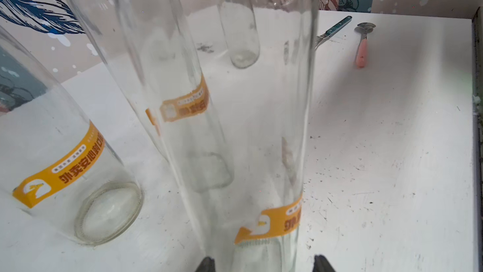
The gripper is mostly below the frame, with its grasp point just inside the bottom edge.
**Question:** 5 inches forward along the gripper axis — would that still leave it short of the orange label seen at x=51, y=179?
**Answer:** no

**Question:** how far left or right do the fingers have to go to be in line with the bottle seen at x=36, y=155
In inches, please.
**Answer:** The TCP must translate sideways to align with the bottle seen at x=36, y=155, by 5.9 inches left.

**Question:** Left or right: where is the orange label seen at x=51, y=179 relative to the jaws?
**Answer:** To line up with the orange label seen at x=51, y=179, the gripper must shift left.

**Question:** From the camera, how far is the bottle seen at x=36, y=155 (inches)?
**Answer:** Seen from the camera, the bottle seen at x=36, y=155 lies at a depth of 5.8 inches.

